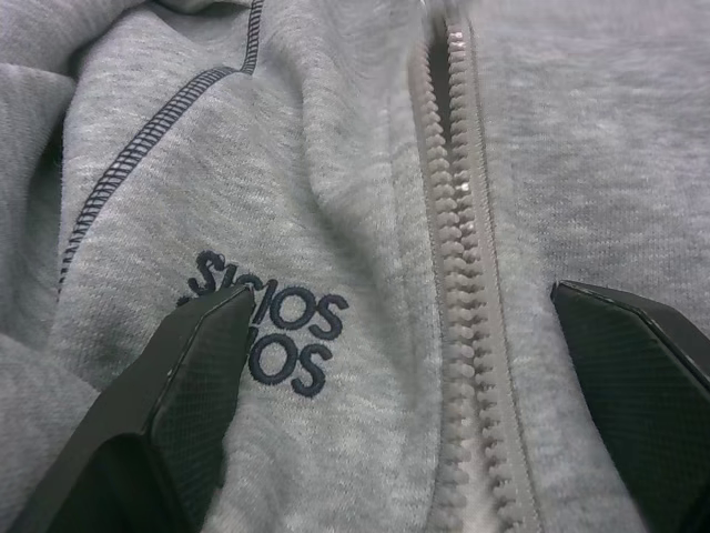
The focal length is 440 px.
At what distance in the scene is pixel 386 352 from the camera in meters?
0.10

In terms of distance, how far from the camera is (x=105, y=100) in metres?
0.11

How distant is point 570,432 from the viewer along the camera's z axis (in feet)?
0.27

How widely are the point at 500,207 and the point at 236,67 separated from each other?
10.5 centimetres

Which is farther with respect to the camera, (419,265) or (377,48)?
(377,48)

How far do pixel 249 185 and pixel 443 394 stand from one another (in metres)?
0.07

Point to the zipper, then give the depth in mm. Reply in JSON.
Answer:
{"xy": [462, 278], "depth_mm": 96}

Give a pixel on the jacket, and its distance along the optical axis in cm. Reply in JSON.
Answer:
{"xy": [332, 167], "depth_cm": 11.6}

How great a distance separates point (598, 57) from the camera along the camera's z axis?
0.13m

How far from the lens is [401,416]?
9.3 centimetres

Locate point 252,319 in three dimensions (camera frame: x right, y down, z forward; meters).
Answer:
(-0.025, 0.012, 0.105)

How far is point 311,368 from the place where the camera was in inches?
3.97

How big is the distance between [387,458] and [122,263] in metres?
0.07

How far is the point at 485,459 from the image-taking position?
82 millimetres

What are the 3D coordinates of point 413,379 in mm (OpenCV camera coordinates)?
(12, 24, 94)

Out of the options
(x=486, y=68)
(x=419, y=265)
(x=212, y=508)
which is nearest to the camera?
(x=212, y=508)

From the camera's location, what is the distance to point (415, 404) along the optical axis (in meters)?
0.09

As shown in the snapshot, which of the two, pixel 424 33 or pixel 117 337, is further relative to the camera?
pixel 424 33

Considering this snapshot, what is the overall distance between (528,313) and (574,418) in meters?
0.02
